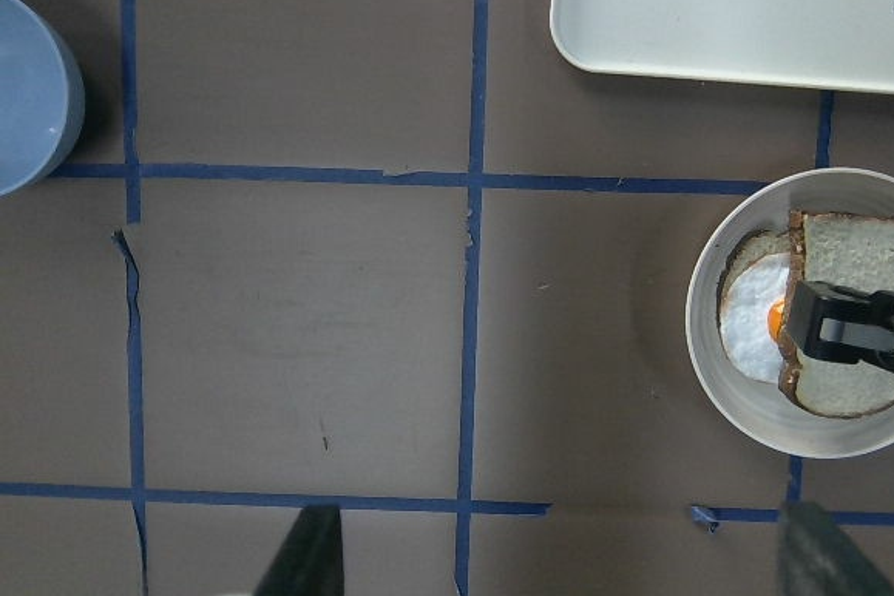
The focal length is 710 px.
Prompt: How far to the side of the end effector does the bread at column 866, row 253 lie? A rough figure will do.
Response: right by 23 cm

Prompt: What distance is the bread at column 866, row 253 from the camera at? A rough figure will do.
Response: approx. 46 cm

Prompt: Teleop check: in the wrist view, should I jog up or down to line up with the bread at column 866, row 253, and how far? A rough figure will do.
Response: up by 3 cm

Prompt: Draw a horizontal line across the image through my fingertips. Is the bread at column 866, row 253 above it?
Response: yes

